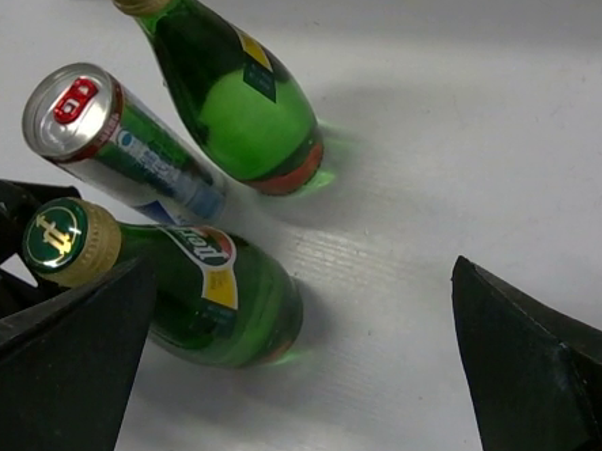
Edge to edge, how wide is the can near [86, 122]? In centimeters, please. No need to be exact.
5 cm.
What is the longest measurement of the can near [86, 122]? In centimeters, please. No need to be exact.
13 cm.
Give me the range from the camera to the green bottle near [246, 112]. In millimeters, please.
263 mm.
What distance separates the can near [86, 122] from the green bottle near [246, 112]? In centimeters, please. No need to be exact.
8 cm.
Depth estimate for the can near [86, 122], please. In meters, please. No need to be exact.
0.25 m.
